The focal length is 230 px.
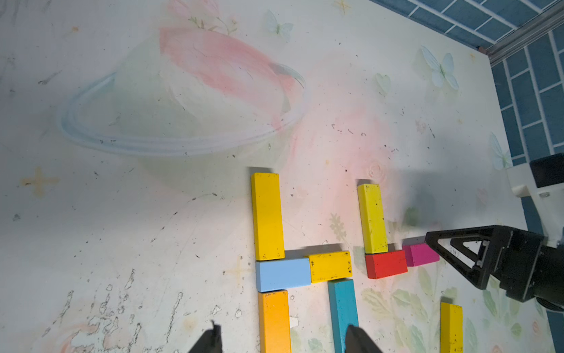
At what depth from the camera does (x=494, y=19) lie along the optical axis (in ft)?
1.722

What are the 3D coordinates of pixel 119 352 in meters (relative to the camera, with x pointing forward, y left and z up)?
(0.182, 0.137, -0.139)

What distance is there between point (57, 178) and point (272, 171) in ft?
0.646

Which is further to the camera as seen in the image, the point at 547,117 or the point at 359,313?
the point at 547,117

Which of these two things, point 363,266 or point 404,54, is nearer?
point 363,266

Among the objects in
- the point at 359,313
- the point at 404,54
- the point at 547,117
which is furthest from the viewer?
the point at 547,117

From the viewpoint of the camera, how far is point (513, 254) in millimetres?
220

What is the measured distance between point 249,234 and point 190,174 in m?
0.085

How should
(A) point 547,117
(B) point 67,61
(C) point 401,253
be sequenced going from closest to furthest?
(B) point 67,61, (C) point 401,253, (A) point 547,117

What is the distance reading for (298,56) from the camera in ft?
1.108

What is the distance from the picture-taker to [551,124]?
0.513 metres

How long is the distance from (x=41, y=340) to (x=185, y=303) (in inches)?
4.06

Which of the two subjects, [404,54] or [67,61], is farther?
[404,54]

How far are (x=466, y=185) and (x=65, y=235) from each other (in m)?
0.582

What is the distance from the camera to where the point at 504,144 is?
0.523m

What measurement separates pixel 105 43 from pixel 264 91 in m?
0.165

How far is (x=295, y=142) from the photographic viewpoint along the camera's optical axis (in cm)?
30.1

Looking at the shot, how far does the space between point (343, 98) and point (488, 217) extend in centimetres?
37.3

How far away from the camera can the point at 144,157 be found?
228 mm

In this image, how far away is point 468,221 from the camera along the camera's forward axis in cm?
41.0

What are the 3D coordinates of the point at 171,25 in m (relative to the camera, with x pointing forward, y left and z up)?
(0.274, 0.123, 0.157)

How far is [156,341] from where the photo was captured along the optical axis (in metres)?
0.193

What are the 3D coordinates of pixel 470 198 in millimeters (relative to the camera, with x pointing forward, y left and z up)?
(428, -357, -40)
